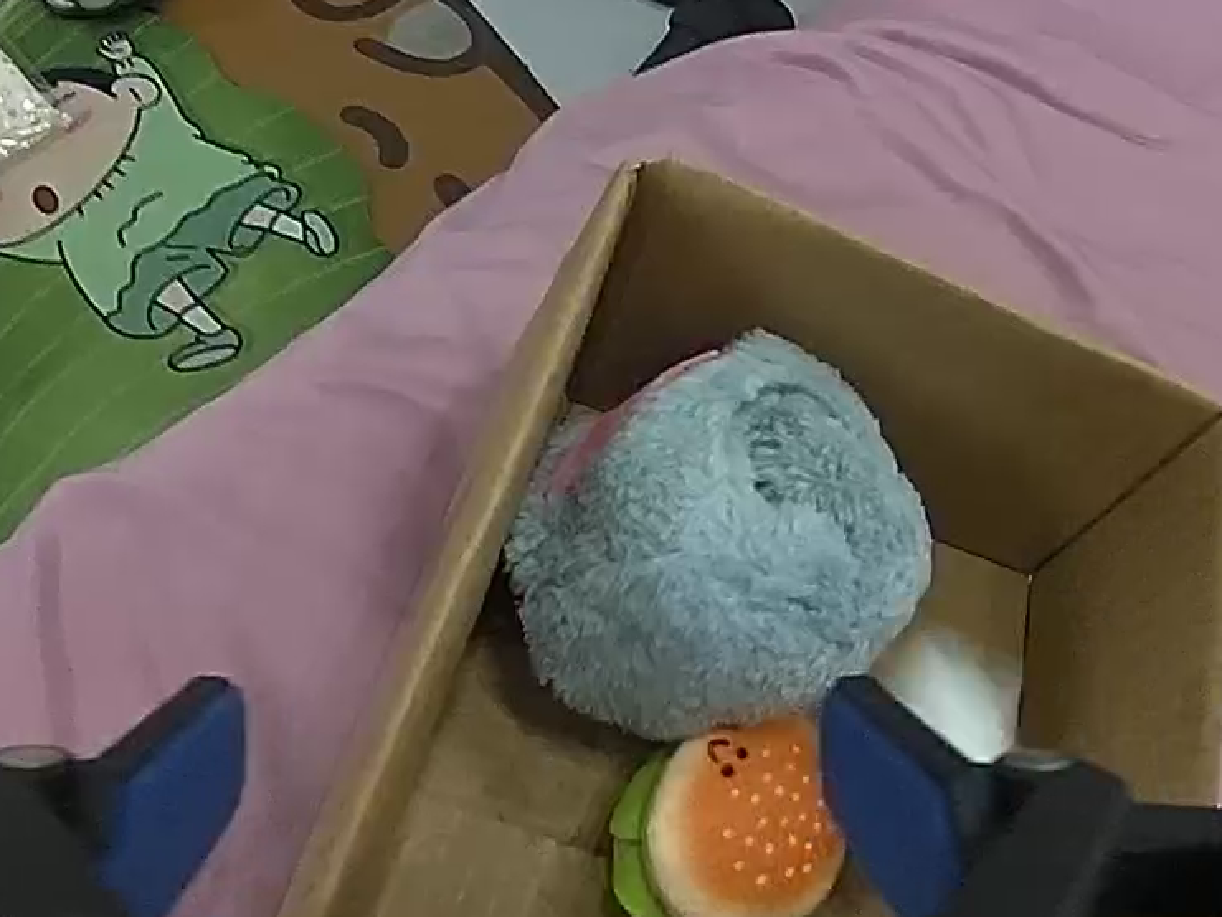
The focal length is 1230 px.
Query: How wide does the grey-blue plush toy measure? Roughly is fine. Don't use digits.
Result: four inches
Query: What's the as-the-crow-flies distance from the cartoon rug at (307, 96) to the grey-blue plush toy at (730, 552)? Roughly is fine. Don't use digits.
Result: thirty-three inches
Query: Give me the depth of the cartoon rug. Roughly is fine. Don't use digits.
Result: thirty-nine inches
Query: i need the depth for the small burger plush
Roughly is fine. Don't use digits.
Result: ten inches
Query: Say which is nearer to the lens: the grey-blue plush toy or the cardboard box at (1079, 484).
Result: the grey-blue plush toy
